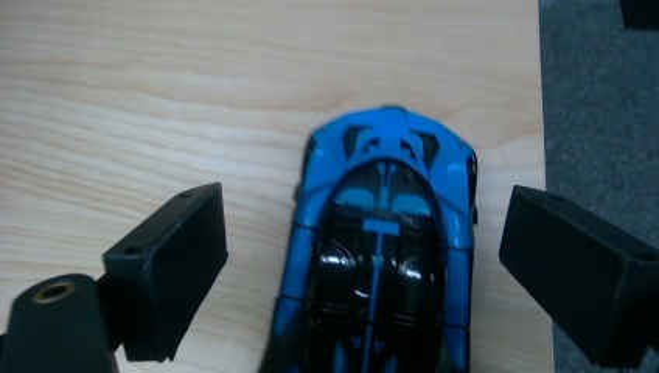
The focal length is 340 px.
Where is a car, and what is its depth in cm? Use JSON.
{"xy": [373, 305], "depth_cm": 8.8}
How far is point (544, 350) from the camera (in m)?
0.121
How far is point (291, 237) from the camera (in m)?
0.121
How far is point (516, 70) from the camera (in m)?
0.171
